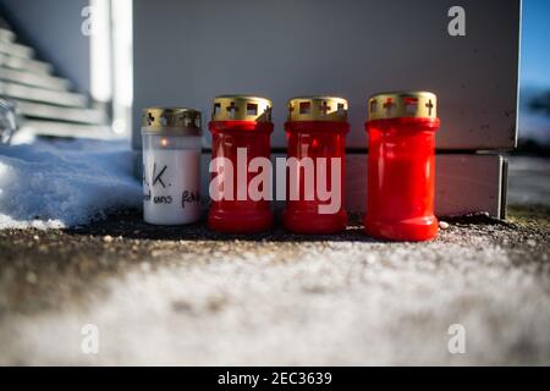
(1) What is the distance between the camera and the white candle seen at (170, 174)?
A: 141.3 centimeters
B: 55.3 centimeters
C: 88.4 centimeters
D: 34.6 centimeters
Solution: B
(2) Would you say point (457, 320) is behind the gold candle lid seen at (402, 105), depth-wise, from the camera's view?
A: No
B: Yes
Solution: A
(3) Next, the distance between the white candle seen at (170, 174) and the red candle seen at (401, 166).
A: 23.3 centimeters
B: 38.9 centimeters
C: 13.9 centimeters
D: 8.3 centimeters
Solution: A
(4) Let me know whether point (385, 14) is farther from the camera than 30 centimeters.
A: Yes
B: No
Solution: A
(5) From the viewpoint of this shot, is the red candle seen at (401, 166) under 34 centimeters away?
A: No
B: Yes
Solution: A
